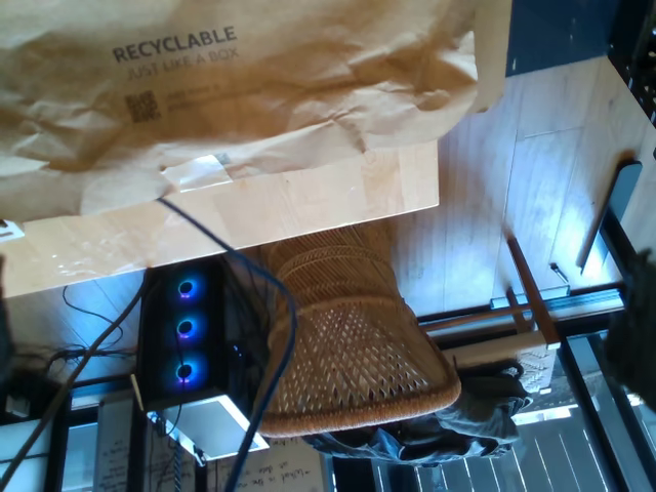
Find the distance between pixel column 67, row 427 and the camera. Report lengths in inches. Somewhere near 105in.
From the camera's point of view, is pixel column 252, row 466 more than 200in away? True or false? false
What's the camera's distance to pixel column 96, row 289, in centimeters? 214cm.
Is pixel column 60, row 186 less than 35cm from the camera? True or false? false
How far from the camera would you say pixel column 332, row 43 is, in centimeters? Somewhere near 48cm.
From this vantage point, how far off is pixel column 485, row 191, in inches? I'd estimate 77in.
